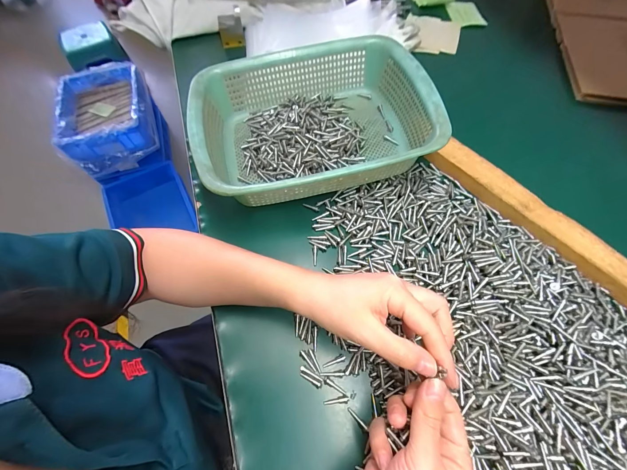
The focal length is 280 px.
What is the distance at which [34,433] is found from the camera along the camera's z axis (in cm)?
13.9

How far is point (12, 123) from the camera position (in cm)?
140.4

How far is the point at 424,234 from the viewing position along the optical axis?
352 mm

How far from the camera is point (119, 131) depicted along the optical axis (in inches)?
37.92

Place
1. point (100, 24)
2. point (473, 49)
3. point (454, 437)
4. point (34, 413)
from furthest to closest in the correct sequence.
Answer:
point (100, 24) → point (473, 49) → point (454, 437) → point (34, 413)

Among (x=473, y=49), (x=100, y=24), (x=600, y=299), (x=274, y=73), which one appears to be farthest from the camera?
(x=100, y=24)

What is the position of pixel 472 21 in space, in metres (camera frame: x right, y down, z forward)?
(0.311, -0.416, 0.546)

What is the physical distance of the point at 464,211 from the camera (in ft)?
1.18

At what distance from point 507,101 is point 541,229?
257mm

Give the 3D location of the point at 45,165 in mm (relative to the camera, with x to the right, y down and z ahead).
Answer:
(-1411, -366, 1480)

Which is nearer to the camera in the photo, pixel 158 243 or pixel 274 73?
pixel 158 243

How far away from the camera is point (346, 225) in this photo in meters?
0.36

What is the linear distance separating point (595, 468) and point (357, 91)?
0.50 m

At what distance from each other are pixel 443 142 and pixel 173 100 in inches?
61.90

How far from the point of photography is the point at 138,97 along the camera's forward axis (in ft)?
3.34

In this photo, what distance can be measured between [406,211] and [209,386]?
37.4cm

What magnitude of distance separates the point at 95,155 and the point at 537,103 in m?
1.27

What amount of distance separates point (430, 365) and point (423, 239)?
7.13 inches

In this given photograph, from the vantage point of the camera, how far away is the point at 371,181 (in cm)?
37.3

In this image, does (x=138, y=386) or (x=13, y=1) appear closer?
(x=138, y=386)

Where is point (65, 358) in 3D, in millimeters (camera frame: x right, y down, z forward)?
(-175, 87, 198)

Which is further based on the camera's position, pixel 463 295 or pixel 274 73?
pixel 274 73

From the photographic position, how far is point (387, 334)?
0.20m
